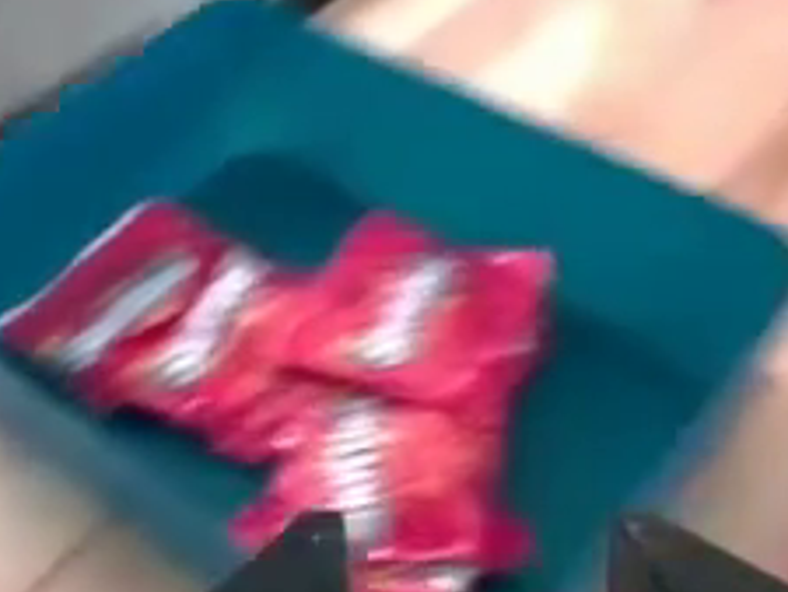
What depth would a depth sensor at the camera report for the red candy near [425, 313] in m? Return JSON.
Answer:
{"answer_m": 0.39}
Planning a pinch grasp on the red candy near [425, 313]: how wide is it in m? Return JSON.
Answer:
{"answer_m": 0.08}
